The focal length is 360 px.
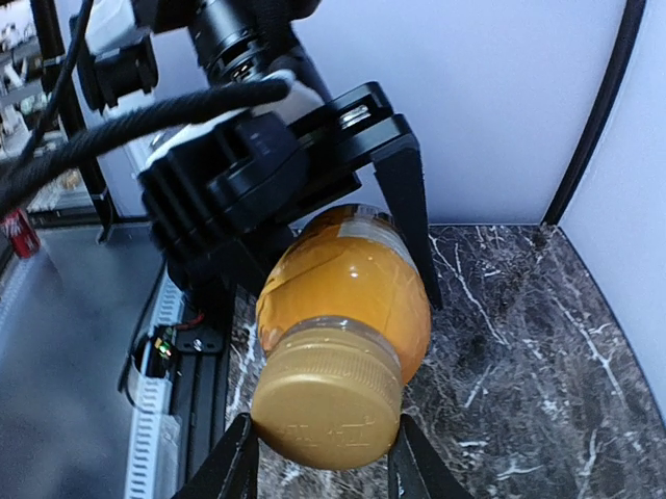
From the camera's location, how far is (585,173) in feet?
2.08

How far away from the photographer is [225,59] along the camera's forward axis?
15.2 centimetres

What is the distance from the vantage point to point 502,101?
55.1cm

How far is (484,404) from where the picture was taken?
1.411 ft

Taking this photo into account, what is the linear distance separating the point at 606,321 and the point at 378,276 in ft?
2.22

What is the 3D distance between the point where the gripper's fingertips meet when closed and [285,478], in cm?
34.9

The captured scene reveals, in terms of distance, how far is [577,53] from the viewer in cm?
47.5

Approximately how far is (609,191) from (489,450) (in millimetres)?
566

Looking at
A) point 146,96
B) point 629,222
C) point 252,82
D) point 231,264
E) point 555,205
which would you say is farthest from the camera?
point 555,205

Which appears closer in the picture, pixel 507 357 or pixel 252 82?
pixel 252 82

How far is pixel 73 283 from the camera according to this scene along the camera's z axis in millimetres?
544

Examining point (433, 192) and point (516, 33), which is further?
point (433, 192)

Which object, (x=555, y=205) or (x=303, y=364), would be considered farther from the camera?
(x=555, y=205)

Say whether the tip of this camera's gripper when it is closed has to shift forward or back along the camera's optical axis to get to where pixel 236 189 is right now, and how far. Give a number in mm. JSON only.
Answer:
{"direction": "back", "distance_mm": 23}

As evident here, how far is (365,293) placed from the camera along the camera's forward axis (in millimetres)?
106

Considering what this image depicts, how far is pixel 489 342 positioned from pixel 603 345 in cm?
24.4

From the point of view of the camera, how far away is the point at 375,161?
0.13 meters

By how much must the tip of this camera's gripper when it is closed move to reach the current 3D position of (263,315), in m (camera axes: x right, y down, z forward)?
(-0.021, -0.029, 0.027)

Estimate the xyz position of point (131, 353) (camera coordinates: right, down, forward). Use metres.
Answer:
(-0.284, 0.154, 0.461)

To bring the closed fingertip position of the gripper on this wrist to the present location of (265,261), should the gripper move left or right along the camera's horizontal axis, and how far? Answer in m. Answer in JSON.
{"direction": "left", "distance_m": 0.025}

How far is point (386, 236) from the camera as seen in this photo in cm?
13.3

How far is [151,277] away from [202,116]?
573mm

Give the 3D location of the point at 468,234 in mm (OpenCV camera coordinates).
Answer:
(293, -32, 677)

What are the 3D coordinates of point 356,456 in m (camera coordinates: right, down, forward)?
(0.009, 0.055, 0.084)

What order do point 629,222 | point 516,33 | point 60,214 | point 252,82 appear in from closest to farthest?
point 252,82 < point 516,33 < point 629,222 < point 60,214

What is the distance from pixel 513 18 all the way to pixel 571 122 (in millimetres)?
272

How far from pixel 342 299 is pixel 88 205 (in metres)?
0.80
